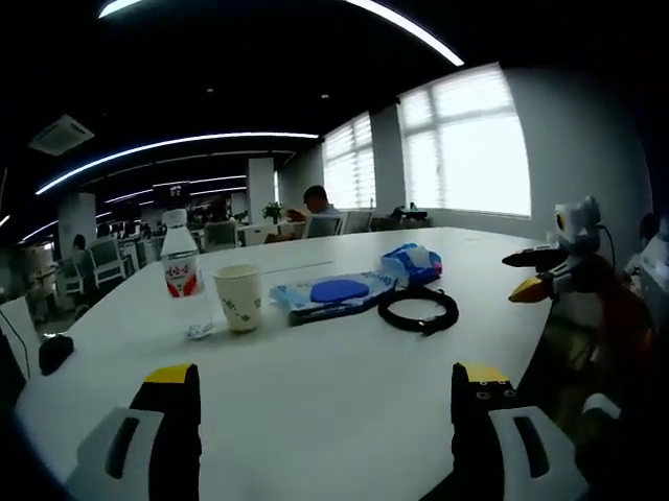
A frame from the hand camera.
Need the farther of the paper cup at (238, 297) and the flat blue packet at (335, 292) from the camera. flat blue packet
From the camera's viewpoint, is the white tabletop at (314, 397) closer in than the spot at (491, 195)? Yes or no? yes
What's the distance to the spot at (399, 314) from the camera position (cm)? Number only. 32.7
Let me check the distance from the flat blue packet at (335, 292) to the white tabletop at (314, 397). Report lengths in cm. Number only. 21.8
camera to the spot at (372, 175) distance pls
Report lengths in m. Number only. 3.637
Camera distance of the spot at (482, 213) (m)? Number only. 1.896
